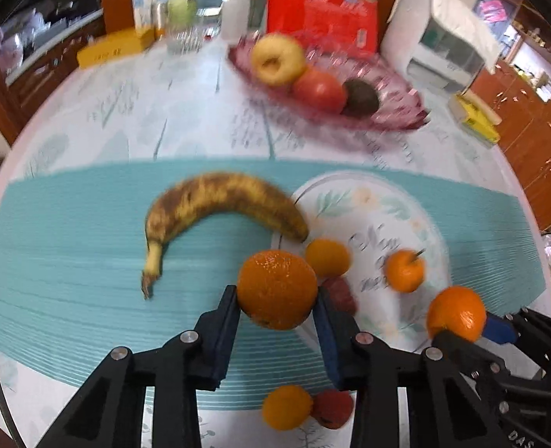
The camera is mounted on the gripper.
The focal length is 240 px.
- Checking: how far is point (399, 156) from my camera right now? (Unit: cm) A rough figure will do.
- Approximately 29 cm.
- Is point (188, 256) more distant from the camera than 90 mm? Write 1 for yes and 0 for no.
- 1
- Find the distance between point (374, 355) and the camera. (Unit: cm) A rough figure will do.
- Maybe 7 cm.
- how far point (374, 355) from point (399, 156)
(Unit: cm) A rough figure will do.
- It's about 30 cm.
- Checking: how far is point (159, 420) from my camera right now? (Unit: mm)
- Estimated at 39 mm.
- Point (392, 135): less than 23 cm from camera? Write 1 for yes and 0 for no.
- 0
